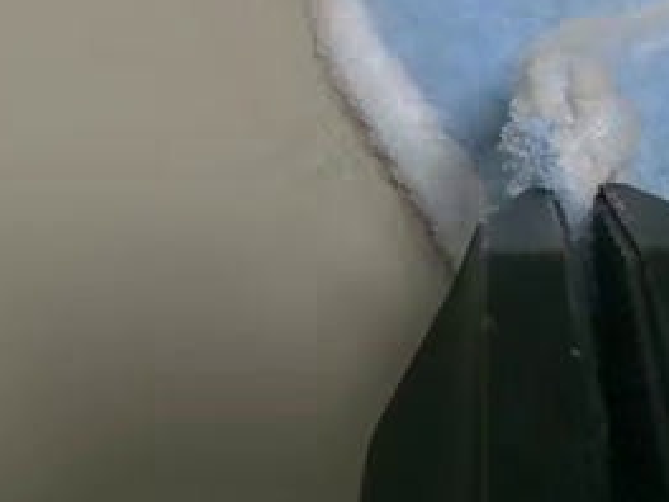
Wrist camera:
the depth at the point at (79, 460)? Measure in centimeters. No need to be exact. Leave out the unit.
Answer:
11
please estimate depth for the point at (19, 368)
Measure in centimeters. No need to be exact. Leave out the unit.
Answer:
11
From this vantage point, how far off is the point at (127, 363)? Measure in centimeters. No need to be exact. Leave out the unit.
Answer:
12
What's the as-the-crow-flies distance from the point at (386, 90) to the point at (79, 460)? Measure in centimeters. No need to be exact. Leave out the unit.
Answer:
7
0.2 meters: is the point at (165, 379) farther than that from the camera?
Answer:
No.
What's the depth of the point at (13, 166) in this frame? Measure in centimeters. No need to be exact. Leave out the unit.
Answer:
13
